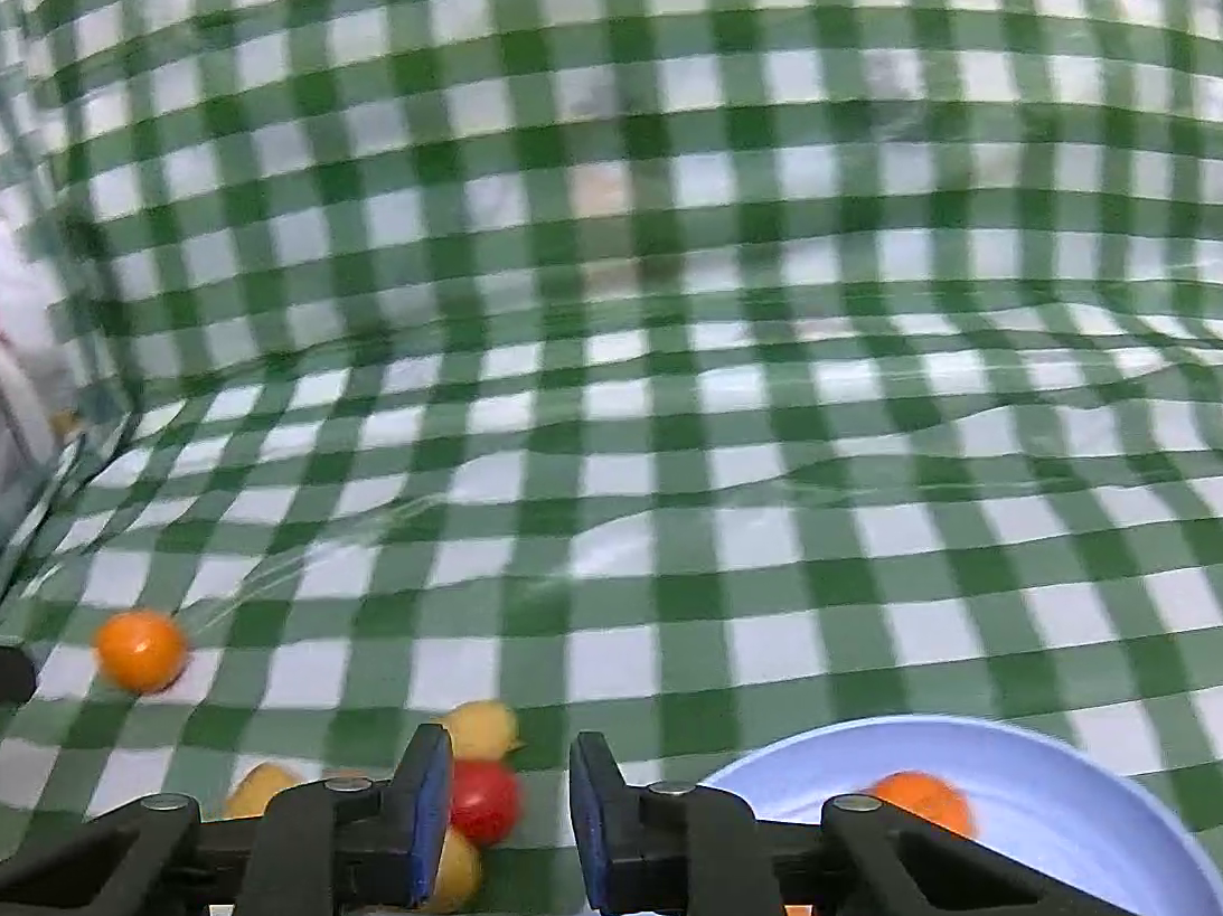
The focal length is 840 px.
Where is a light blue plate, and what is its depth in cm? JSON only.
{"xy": [1051, 810], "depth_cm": 20.6}
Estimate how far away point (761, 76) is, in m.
0.400
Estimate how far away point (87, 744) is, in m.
0.307
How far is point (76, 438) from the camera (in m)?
0.481
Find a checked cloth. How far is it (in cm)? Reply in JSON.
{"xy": [702, 280], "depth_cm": 46.7}
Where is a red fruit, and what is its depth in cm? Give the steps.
Location: (485, 790)
Endpoints: (483, 846), (487, 761)
Span in pixels = sqrt((487 - 483)**2 + (846 - 761)**2) = 85 px
Actual span ~ 2.7 cm
Depth = focal length * actual span / span in pixels = 840 * 2.7 / 85 = 26.7 cm
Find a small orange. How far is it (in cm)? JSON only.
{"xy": [142, 653], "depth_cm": 31.5}
